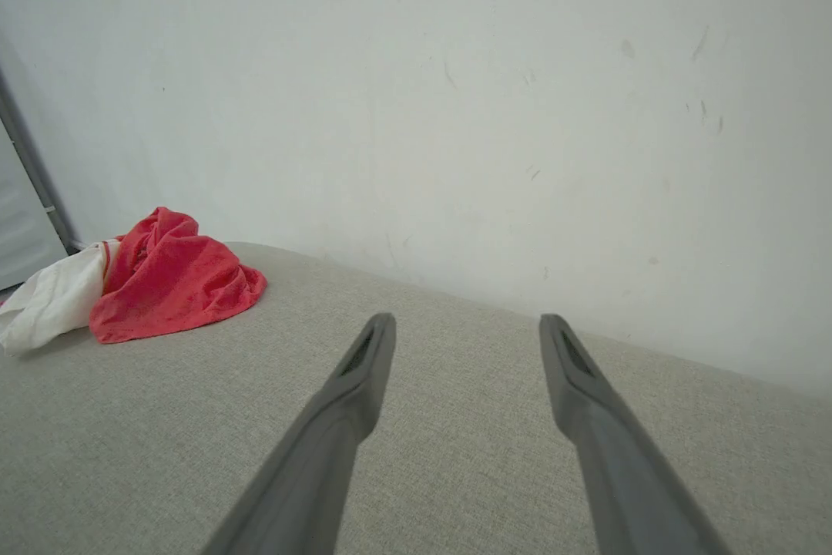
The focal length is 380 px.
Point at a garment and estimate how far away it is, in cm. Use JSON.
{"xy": [182, 286], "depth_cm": 38.1}
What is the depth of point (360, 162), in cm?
58.2
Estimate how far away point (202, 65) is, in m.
0.65
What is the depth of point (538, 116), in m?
0.43
